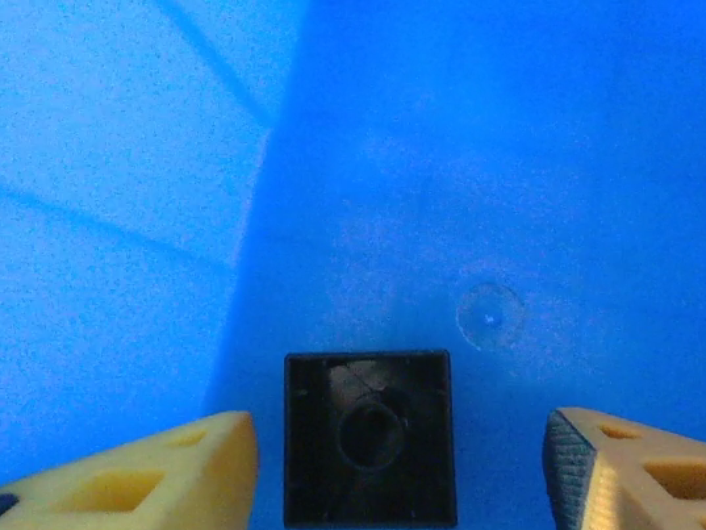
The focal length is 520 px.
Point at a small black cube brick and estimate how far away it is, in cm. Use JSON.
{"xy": [368, 437], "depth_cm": 9.9}
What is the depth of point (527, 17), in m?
0.133
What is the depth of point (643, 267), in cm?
11.9
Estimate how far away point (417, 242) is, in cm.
12.4
